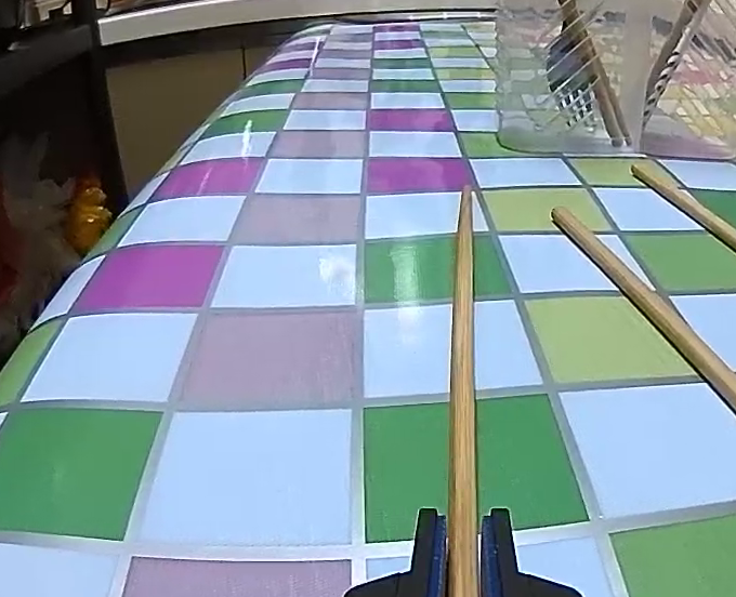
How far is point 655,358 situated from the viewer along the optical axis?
6.94 inches

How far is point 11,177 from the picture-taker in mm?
882

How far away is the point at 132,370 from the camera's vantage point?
186 mm

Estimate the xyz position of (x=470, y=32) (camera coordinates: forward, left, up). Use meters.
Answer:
(0.685, -0.104, 0.293)

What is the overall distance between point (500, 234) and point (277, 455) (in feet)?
0.44

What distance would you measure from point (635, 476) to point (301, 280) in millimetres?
130

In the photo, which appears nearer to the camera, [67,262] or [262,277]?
[262,277]

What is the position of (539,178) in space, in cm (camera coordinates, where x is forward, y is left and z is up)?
(30.1, -7.9, 5.7)

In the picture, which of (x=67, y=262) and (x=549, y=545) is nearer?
(x=549, y=545)

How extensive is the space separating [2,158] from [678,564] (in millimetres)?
1011

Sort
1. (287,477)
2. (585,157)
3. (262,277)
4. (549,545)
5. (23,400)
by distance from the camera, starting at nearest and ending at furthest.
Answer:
1. (549,545)
2. (287,477)
3. (23,400)
4. (262,277)
5. (585,157)

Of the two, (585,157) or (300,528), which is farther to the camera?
(585,157)

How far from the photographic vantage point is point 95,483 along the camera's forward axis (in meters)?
0.15

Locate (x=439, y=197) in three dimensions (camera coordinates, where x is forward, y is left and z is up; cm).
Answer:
(28.6, -3.0, 4.4)

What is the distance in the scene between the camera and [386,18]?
837 mm

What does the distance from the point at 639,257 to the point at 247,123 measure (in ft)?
0.84

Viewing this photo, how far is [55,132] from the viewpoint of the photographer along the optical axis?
92.6 centimetres

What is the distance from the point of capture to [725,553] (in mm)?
116

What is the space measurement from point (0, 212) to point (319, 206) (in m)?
0.60

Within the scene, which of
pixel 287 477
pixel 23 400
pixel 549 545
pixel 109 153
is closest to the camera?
pixel 549 545

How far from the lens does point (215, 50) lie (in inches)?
35.13

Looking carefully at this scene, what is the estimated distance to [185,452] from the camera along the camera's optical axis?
15.6 cm

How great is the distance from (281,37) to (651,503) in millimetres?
878
